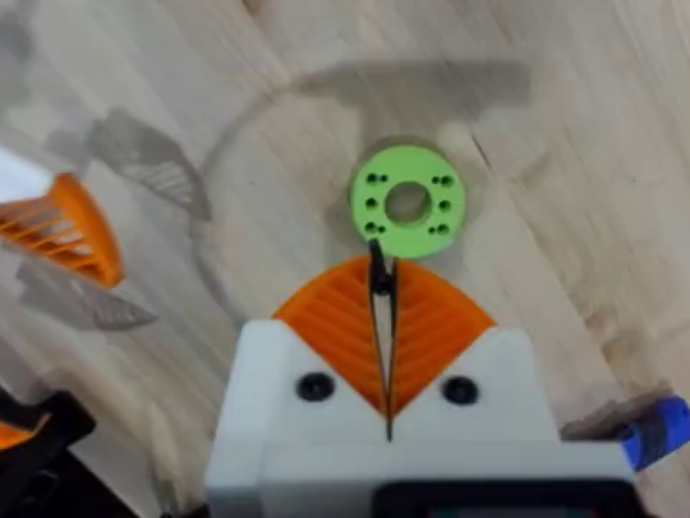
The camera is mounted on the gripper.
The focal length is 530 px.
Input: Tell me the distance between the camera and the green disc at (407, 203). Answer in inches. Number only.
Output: 16.7
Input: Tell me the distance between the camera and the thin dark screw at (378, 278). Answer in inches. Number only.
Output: 7.3
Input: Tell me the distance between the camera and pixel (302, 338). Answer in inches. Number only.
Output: 6.5
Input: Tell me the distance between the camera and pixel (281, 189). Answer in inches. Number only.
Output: 16.5
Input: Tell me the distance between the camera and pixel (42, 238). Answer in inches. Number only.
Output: 10.1
